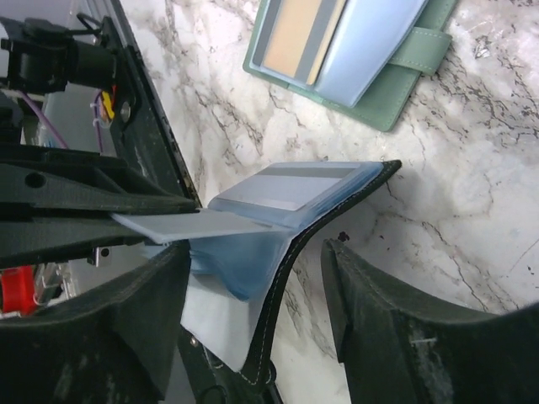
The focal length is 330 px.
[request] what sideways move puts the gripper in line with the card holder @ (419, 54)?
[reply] I'd say 90 mm to the right.
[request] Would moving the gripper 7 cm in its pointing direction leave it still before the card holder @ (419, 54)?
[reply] Yes
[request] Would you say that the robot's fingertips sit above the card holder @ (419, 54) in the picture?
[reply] No.
